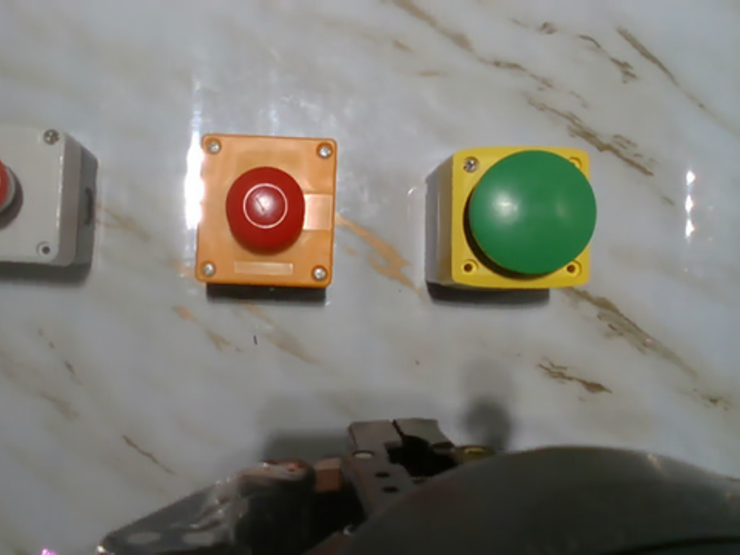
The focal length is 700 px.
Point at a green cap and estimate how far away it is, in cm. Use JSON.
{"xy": [532, 201], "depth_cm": 34.1}
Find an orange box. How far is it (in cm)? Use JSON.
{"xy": [269, 224], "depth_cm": 34.1}
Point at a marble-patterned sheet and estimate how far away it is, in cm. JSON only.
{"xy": [5, 407], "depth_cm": 42.5}
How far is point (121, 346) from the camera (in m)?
0.426
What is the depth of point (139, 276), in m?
0.427
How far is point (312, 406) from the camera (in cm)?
42.6
